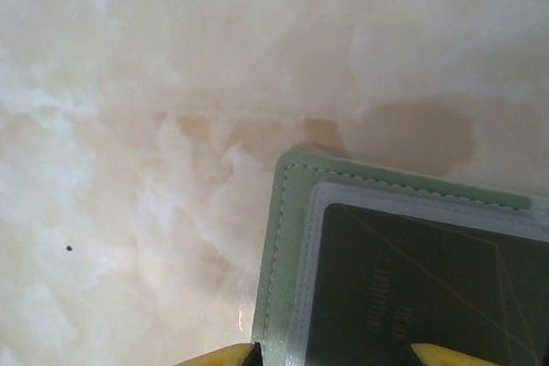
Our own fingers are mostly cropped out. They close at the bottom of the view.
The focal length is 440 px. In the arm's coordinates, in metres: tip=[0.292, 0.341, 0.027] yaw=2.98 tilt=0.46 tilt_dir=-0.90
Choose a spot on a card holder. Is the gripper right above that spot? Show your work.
Card holder: pixel (273, 251)
Where the gripper would land: (355, 333)
Error right in the picture ~ -0.022 m
Error up in the picture ~ 0.020 m
Picture right, in the arm's axes = (cos(yaw), sin(yaw)) = (cos(2.98), sin(2.98)) = (-0.987, 0.161)
Picture up, in the arm's axes = (-sin(yaw), cos(yaw)) = (-0.161, -0.987)
Move = error right * picture right + error up * picture up = -0.022 * (-0.987, 0.161) + 0.020 * (-0.161, -0.987) = (0.018, -0.023) m
New position = tip + move = (0.292, 0.341) + (0.018, -0.023) = (0.310, 0.318) m
Length of the move = sqrt(0.018**2 + (-0.023)**2) = 0.029 m
Lined up (within 0.02 m)? 0.029 >= 0.02, so no
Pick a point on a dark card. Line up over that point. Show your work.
Dark card: pixel (441, 284)
Where the gripper would land: (355, 333)
Error right in the picture ~ 0.021 m
Error up in the picture ~ 0.016 m
Picture right, in the arm's axes = (cos(yaw), sin(yaw)) = (cos(2.98), sin(2.98)) = (-0.987, 0.161)
Picture up, in the arm's axes = (-sin(yaw), cos(yaw)) = (-0.161, -0.987)
Move = error right * picture right + error up * picture up = 0.021 * (-0.987, 0.161) + 0.016 * (-0.161, -0.987) = (-0.023, -0.012) m
New position = tip + move = (0.292, 0.341) + (-0.023, -0.012) = (0.269, 0.329) m
Length of the move = sqrt((-0.023)**2 + (-0.012)**2) = 0.026 m
Lined up before the move (within 0.02 m)? 0.026 >= 0.02, so no
